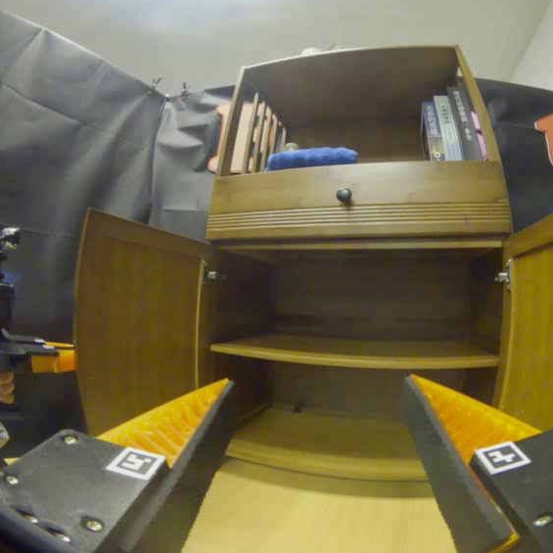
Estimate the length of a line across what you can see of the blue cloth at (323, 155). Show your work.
Physical size ≈ 19.2 cm
Edge pixels: (267, 161), (356, 153)
Size in the image = √((356 - 267)² + (161 - 153)²) = 89 px
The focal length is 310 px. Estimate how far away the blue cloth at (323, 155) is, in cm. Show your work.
Depth = focal length × physical size / size in the image = 310 × 19.2 / 89 = 66.9 cm
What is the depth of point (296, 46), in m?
2.09
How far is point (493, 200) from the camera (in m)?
0.50
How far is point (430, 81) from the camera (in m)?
0.80
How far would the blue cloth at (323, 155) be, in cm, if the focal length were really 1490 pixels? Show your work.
Depth = focal length × physical size / size in the image = 1490 × 19.2 / 89 = 321.4 cm
